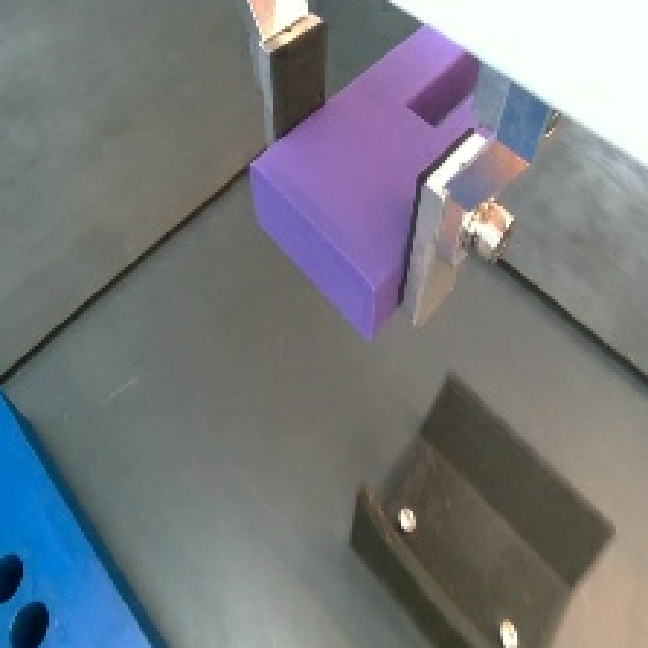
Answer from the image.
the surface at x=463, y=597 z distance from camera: 28.0 cm
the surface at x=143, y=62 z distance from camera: 38.1 cm
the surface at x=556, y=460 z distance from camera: 32.5 cm
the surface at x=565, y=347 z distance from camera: 36.6 cm
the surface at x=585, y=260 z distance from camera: 36.2 cm
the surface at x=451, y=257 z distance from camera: 11.6 cm
